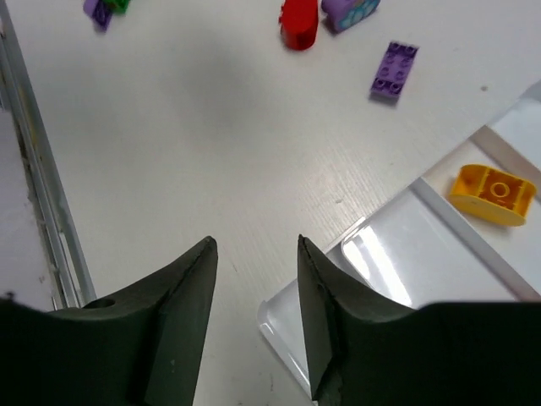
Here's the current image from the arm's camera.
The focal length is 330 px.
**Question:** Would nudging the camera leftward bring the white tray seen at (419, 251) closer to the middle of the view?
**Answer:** No.

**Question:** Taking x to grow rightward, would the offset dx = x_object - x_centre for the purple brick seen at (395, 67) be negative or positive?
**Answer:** Positive.

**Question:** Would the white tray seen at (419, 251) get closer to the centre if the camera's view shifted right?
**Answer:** Yes.

